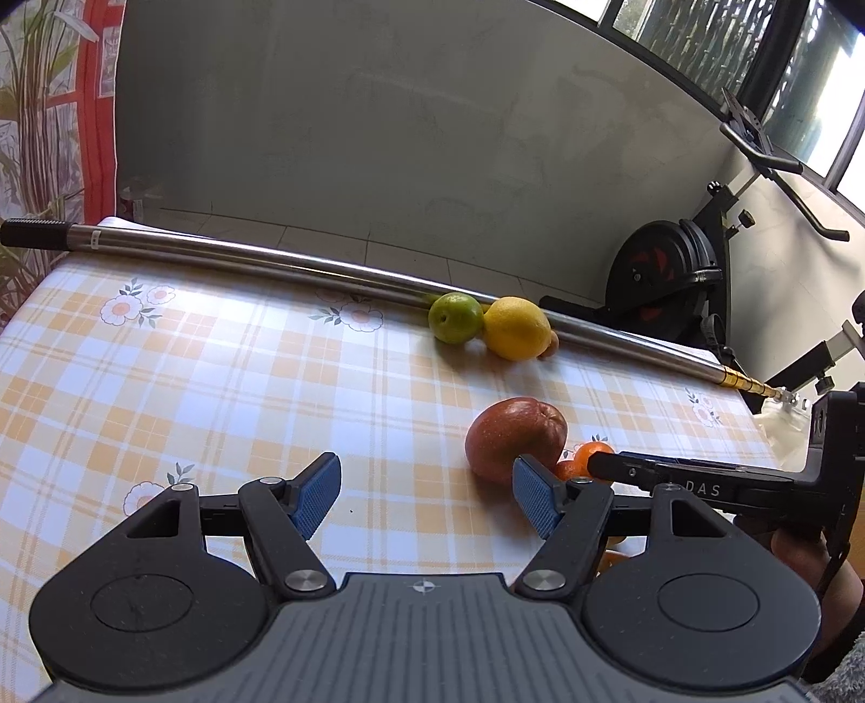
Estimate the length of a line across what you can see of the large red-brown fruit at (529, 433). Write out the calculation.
Actual size ≈ 7.0 cm
Edges: (467, 457), (565, 420)
Size in the image = √((565 − 467)² + (457 − 420)²) = 105 px
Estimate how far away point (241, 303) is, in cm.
31.7
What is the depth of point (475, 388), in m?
0.334
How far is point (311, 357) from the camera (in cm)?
30.1
